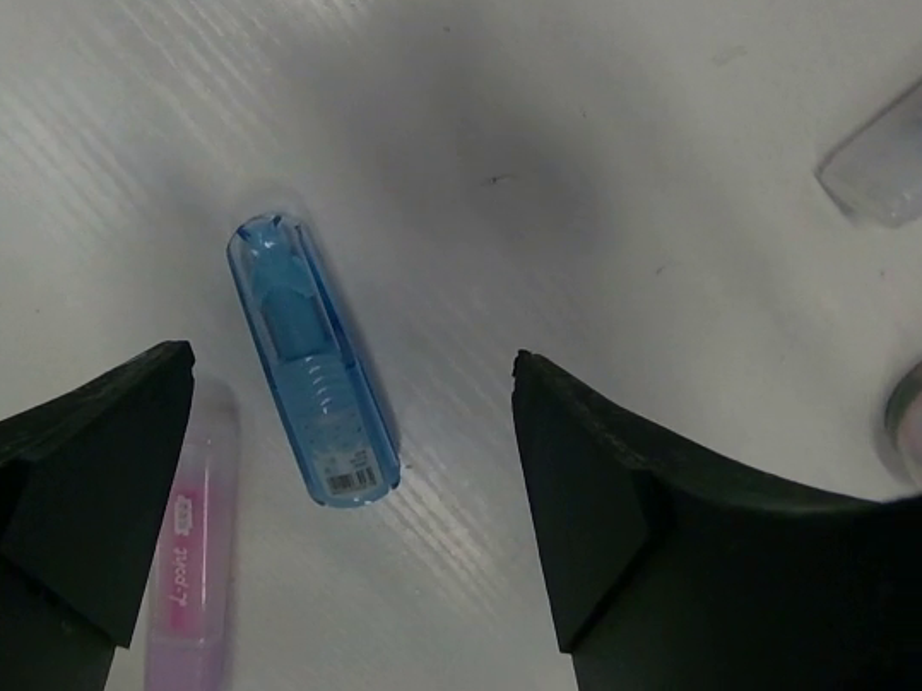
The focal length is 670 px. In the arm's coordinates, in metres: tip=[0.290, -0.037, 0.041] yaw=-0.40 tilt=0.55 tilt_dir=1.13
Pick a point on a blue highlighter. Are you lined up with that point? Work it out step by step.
Blue highlighter: pixel (327, 402)
Going straight down, the gripper lands at: (349, 319)
Gap right in the picture: about -0.006 m
Gap up in the picture: about -0.021 m
Picture right, in the arm's axes = (cos(yaw), sin(yaw)) = (cos(-0.40), sin(-0.40)) = (0.921, -0.389)
Picture up, in the arm's axes = (-sin(yaw), cos(yaw)) = (0.389, 0.921)
Move = gap right * picture right + gap up * picture up = -0.006 * (0.921, -0.389) + (-0.021) * (0.389, 0.921) = (-0.014, -0.017) m
Target = tip + move = (0.290, -0.037) + (-0.014, -0.017) = (0.276, -0.054) m
Distance to move = sqrt((-0.014)^2 + (-0.017)^2) = 0.022 m
Lined up (within 0.02 m)? 0.022 >= 0.02, so no
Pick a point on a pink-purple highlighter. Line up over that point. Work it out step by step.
Pink-purple highlighter: pixel (187, 640)
Going straight down, the gripper lands at: (349, 319)
Gap right in the picture: about -0.051 m
Gap up in the picture: about -0.104 m
Picture right, in the arm's axes = (cos(yaw), sin(yaw)) = (cos(-0.40), sin(-0.40)) = (0.921, -0.389)
Picture up, in the arm's axes = (-sin(yaw), cos(yaw)) = (0.389, 0.921)
Move = gap right * picture right + gap up * picture up = -0.051 * (0.921, -0.389) + (-0.104) * (0.389, 0.921) = (-0.087, -0.076) m
Target = tip + move = (0.290, -0.037) + (-0.087, -0.076) = (0.203, -0.113) m
Distance to move = sqrt((-0.087)^2 + (-0.076)^2) = 0.116 m
Lined up before the move (within 0.02 m)? 0.116 >= 0.02, so no
